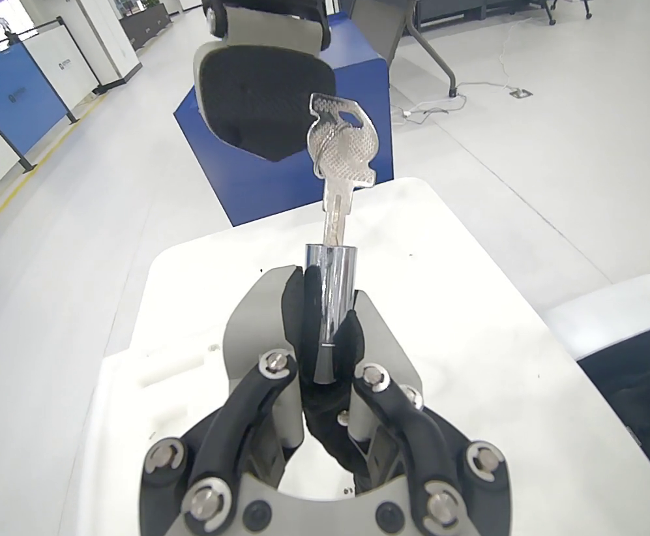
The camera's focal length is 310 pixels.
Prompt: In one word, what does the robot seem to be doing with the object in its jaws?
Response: Gripping

Prompt: Depth to point (x=156, y=351), please. Measure in centimetres. Leave out the unit.
Response: 43.8

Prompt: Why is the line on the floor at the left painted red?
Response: The line on the floor at the left is actually yellow, not red.

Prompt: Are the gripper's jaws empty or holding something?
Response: They are closed around a shiny metal cylinder.

